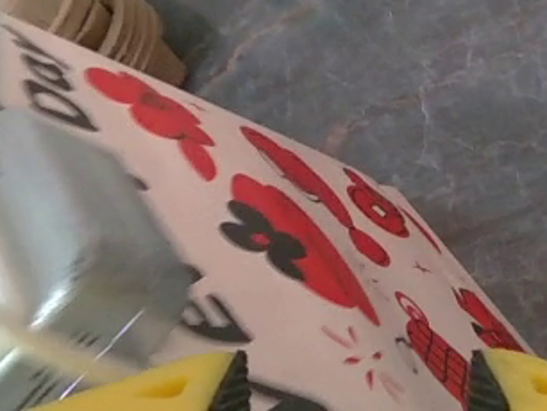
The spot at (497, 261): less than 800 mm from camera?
yep
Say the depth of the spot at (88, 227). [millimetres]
102 mm
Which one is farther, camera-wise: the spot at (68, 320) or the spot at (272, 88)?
the spot at (272, 88)
